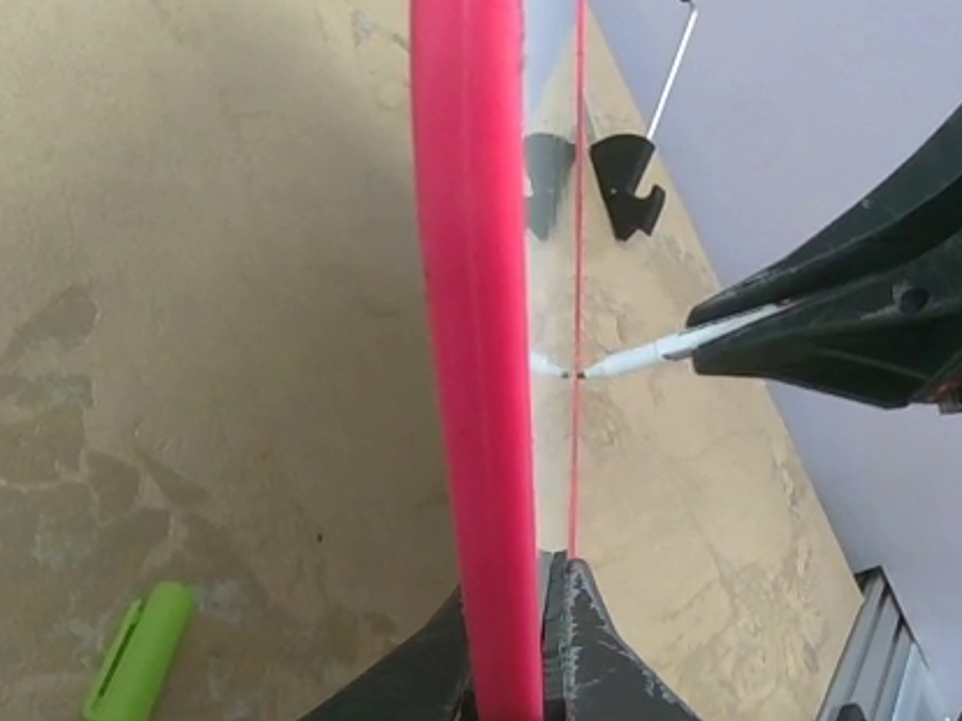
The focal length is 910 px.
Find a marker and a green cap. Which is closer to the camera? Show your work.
Marker: at (638, 353), depth ≈ 33.2 cm
Green cap: at (140, 661), depth ≈ 22.6 cm
Comparison: 22.6 < 33.2
Closer: green cap
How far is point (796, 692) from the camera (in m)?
0.56
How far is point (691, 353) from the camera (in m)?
0.32
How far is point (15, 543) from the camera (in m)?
0.22
